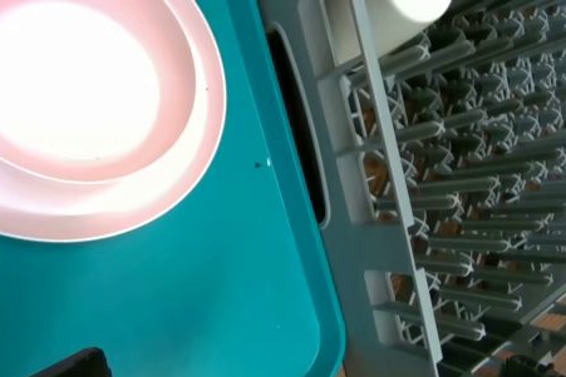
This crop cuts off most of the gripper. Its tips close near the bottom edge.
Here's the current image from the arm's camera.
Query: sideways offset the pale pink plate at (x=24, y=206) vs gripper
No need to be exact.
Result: 16 cm to the left
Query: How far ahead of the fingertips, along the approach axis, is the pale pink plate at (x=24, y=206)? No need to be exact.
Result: 14 cm
